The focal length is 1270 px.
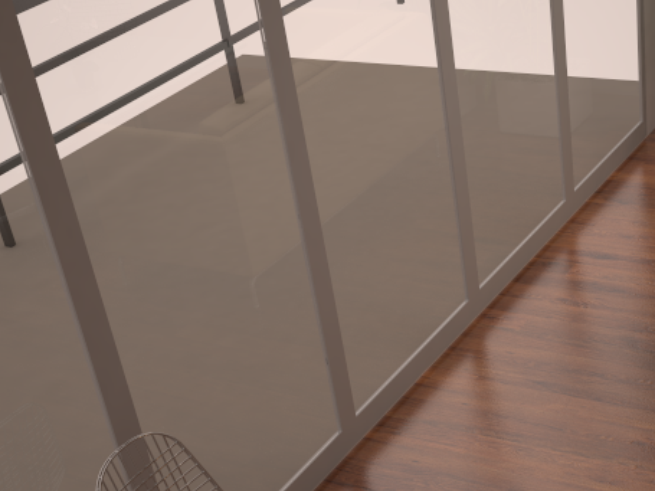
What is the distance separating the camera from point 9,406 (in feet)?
10.8

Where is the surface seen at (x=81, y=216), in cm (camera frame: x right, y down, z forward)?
(-64, -7, 343)

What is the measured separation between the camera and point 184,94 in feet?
12.2

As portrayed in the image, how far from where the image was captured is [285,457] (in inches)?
171

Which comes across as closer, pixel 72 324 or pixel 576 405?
pixel 72 324

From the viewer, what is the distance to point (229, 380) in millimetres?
4040

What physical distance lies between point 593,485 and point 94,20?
2.22 metres

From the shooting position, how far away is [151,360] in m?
3.72

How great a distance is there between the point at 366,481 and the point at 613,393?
1.03 m

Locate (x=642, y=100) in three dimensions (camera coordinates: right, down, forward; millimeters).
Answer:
(1673, -770, 6790)

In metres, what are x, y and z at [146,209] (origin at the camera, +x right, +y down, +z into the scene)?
(-0.50, -0.09, 3.64)

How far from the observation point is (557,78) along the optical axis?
5.84 metres

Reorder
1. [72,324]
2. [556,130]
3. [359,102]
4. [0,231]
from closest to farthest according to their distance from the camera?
[0,231], [72,324], [359,102], [556,130]

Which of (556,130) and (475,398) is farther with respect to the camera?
(556,130)

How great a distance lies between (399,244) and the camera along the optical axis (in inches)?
190

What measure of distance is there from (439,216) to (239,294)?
129 centimetres

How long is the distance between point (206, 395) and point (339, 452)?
0.84m

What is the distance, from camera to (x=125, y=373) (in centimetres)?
363

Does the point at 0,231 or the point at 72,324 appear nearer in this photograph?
the point at 0,231

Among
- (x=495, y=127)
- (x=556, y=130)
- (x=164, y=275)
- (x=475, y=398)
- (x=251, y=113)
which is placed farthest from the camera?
(x=556, y=130)

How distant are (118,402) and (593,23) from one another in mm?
3452

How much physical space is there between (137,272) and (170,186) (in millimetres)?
269

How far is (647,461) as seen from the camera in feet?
14.3
